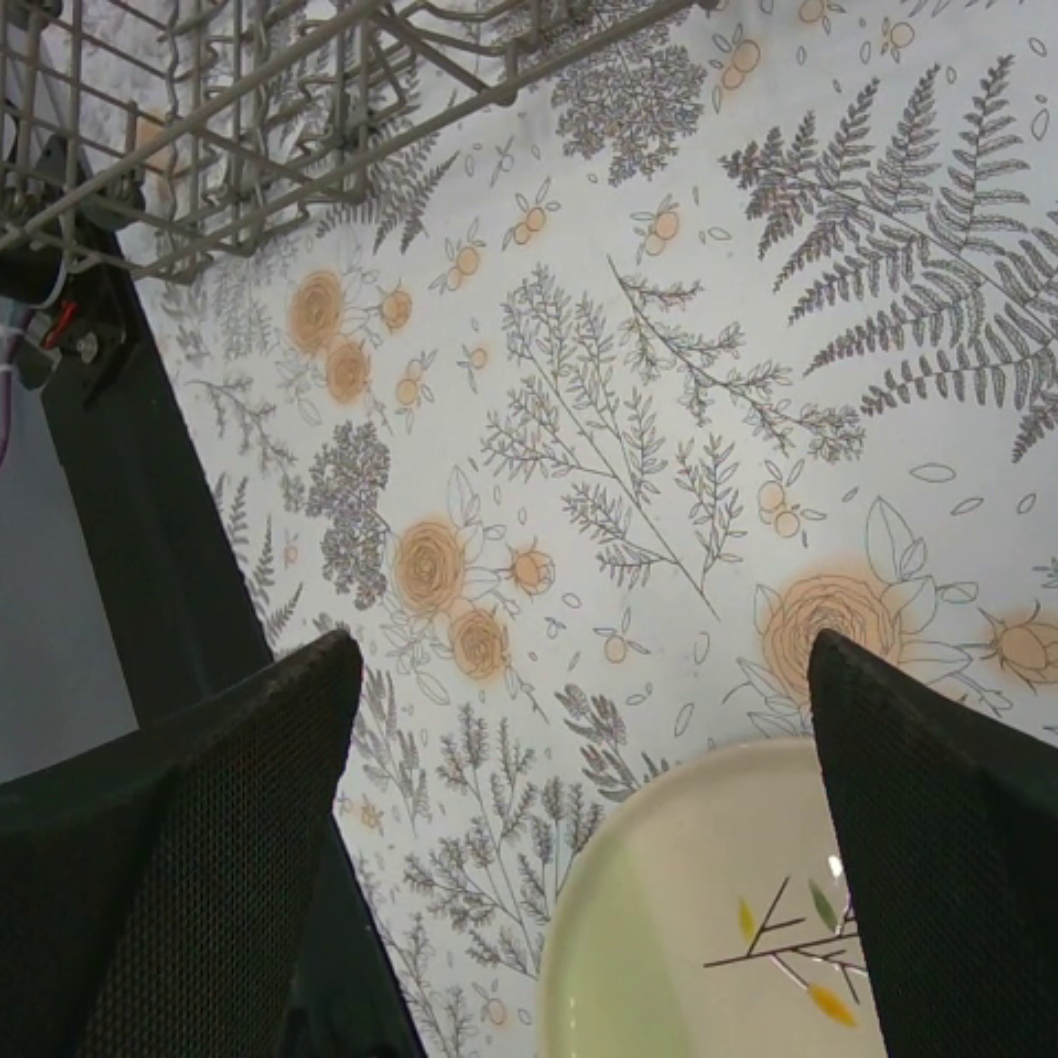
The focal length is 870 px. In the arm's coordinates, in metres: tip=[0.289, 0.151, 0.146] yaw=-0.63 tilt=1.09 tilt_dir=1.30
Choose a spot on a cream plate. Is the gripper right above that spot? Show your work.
Cream plate: pixel (704, 931)
Going straight down, the gripper lands at: (838, 643)
Offset right in the image ≈ -0.043 m
Offset up in the image ≈ -0.091 m
Image right, in the arm's axes = (cos(yaw), sin(yaw)) = (cos(-0.63), sin(-0.63)) = (0.808, -0.589)
Image up, in the arm's axes = (-sin(yaw), cos(yaw)) = (0.589, 0.808)
Move = offset right × image right + offset up × image up = -0.043 × (0.808, -0.589) + (-0.091) × (0.589, 0.808) = (-0.088, -0.048) m
Target = tip + move = (0.289, 0.151) + (-0.088, -0.048) = (0.201, 0.103) m
Length of the move = √((-0.088)² + (-0.048)²) = 0.100 m
Lined up (within 0.02 m)? 0.100 ≥ 0.02, so no
